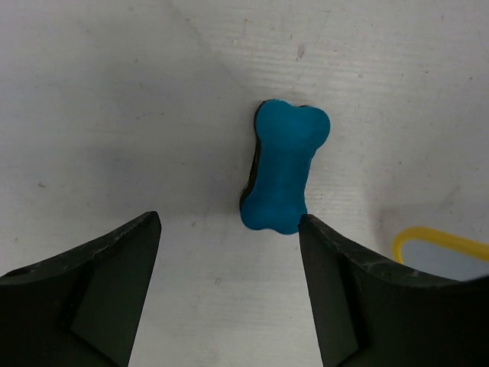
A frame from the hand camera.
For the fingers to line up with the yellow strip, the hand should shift 162 mm to the right.
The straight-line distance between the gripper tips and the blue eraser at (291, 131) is 55 mm.
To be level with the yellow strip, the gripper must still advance 14 mm.
